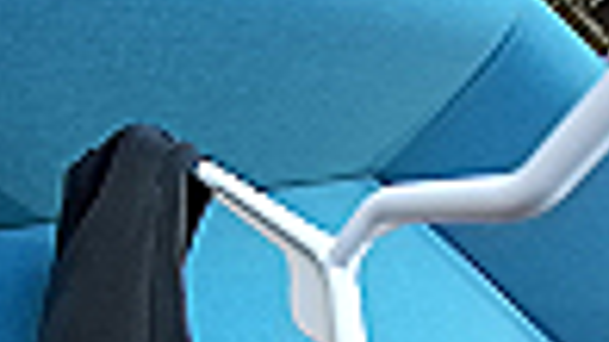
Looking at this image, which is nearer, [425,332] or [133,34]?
[133,34]

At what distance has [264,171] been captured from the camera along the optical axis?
67.4 cm

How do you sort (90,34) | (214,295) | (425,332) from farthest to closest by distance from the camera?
(425,332) > (214,295) > (90,34)

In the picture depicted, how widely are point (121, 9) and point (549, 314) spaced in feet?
2.784

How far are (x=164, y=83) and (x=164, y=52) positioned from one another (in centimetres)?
3.4

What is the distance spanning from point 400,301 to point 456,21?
14.31 inches

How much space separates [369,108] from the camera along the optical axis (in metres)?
0.710

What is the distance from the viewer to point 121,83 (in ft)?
1.382

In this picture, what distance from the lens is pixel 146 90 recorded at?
444 mm

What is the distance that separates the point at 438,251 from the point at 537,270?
6.21 inches

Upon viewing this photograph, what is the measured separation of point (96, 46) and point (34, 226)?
206mm

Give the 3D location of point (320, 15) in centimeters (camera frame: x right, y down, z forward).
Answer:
(1.2, -13.8, 51.2)

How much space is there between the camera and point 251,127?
1.905ft

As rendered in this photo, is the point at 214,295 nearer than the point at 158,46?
No

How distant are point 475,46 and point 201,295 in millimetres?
474

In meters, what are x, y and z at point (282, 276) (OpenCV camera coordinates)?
(-0.026, 0.125, 0.652)

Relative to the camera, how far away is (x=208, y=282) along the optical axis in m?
0.578

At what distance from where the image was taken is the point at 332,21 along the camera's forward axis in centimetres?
53.0

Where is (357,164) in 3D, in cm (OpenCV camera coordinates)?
(7.5, -0.8, 83.4)

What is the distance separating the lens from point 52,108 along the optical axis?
1.305 ft

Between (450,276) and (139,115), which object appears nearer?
(139,115)

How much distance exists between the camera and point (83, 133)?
438 mm

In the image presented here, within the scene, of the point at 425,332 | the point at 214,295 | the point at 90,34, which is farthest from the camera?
the point at 425,332
